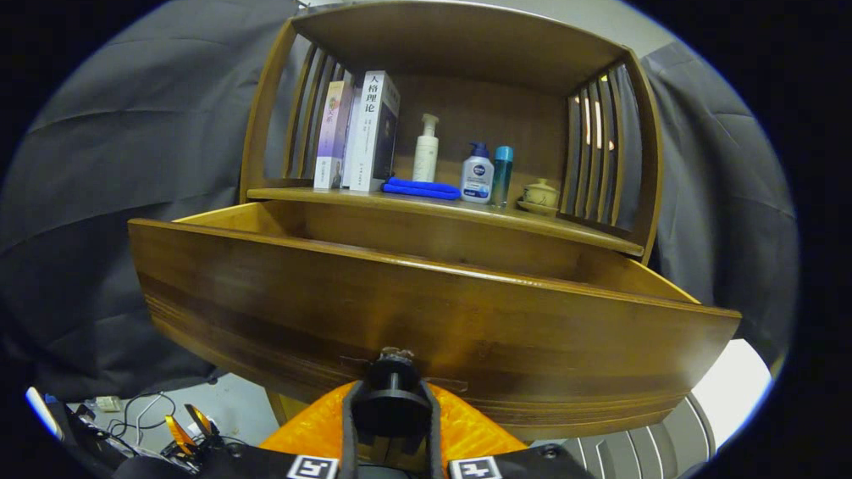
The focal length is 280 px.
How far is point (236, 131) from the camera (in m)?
0.701
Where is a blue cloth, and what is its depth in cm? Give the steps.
Position in the image: (412, 187)
Edges: (384, 184), (459, 193)
Size in the image = √((459 - 384)² + (193 - 184)²) = 76 px
Physical size ≈ 13.2 cm
Distance from the camera = focal length · physical size / size in the image = 280 · 13.2 / 76 = 48.6 cm
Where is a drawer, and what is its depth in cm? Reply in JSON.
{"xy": [291, 285], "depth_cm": 13.9}
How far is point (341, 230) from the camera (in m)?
0.433
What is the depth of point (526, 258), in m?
0.388
